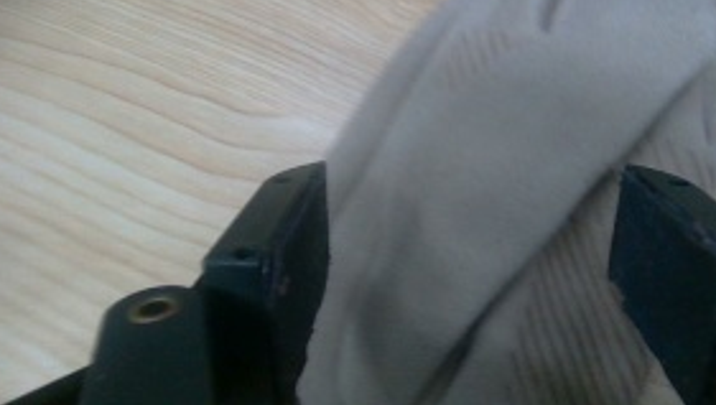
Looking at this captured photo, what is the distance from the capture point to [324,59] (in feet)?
0.506

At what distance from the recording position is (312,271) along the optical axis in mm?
90

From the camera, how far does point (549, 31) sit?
120mm

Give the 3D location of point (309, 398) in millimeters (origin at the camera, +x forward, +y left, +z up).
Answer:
(100, 8, -35)

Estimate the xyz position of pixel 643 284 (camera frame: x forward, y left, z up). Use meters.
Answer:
(0.082, -0.044, -0.013)

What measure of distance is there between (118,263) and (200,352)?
92 mm

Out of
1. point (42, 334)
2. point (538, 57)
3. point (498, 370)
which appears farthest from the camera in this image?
point (42, 334)

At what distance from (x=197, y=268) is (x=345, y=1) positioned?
0.086m

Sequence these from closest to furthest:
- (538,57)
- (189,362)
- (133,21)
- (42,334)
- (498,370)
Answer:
(189,362), (498,370), (538,57), (42,334), (133,21)

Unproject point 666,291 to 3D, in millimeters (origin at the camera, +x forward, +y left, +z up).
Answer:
(76, -45, -13)

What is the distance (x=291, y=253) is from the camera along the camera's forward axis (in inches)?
3.15

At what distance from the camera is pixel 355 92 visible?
0.483 feet

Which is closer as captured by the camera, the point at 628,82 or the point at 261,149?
the point at 628,82

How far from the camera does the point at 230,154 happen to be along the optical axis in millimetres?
149

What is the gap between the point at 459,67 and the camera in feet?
0.407

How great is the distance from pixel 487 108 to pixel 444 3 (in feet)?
0.164

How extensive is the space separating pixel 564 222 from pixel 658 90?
0.035 meters

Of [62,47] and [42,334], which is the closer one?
[42,334]

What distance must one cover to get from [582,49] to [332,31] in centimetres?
7.2

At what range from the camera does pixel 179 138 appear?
155 mm

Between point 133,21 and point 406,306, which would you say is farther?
point 133,21

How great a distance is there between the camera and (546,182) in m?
0.101
